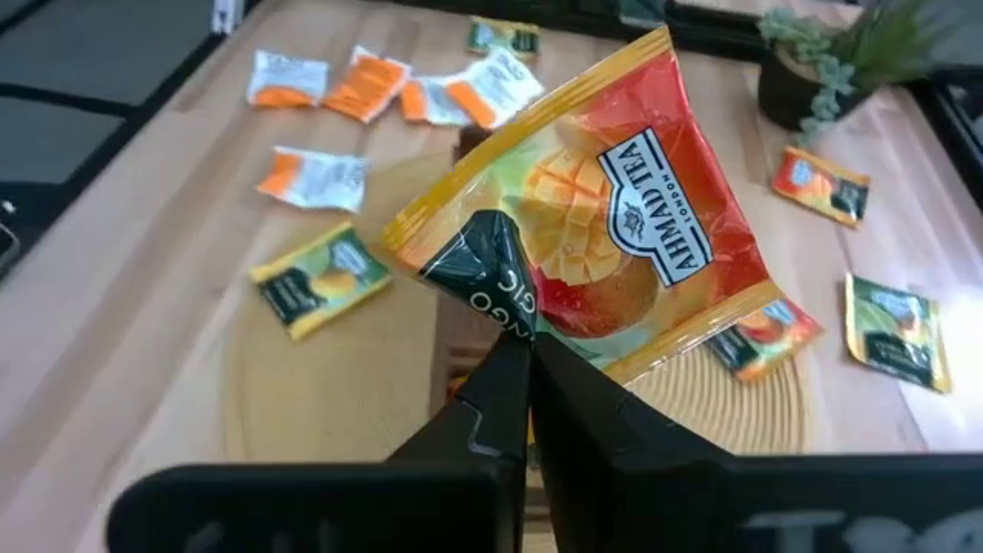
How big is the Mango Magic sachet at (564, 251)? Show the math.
Actual size ≈ 6.1 cm
Endpoints: (471, 305), (716, 164)
Size in the image = sqrt((716 - 471)^2 + (305 - 164)^2) = 283 px
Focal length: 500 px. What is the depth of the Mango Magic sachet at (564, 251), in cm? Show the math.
Distance = focal length * actual size / size in the image = 500 * 6.1 / 283 = 10.8 cm
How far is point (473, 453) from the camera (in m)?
0.06
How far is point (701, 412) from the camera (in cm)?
30.5
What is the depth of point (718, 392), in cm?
31.4
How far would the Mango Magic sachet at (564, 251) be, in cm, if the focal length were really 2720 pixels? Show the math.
Distance = focal length * actual size / size in the image = 2720 * 6.1 / 283 = 58.6 cm
